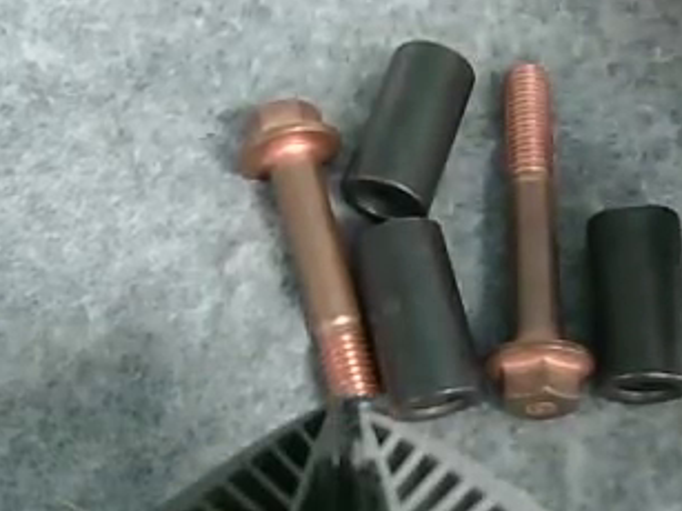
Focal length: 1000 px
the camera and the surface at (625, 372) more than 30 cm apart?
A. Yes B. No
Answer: B. No
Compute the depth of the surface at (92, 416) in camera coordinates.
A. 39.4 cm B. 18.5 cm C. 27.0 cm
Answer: B. 18.5 cm
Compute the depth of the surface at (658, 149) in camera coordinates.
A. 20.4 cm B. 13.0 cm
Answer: A. 20.4 cm
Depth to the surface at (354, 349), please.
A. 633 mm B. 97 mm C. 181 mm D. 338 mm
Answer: C. 181 mm
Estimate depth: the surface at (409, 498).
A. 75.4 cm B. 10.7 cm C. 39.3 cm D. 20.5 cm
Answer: B. 10.7 cm
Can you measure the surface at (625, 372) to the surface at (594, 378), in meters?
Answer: 0.008 m.
